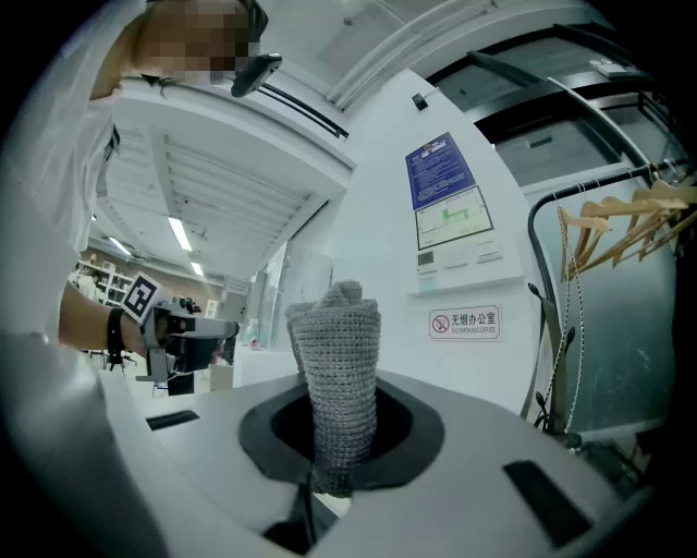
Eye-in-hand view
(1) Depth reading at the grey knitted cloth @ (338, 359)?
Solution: About 0.058 meters
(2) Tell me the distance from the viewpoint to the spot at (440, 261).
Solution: About 0.567 meters
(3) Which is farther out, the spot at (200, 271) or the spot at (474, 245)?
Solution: The spot at (200, 271)
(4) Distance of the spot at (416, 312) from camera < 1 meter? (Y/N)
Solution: Y
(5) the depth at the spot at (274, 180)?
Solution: About 1.610 meters
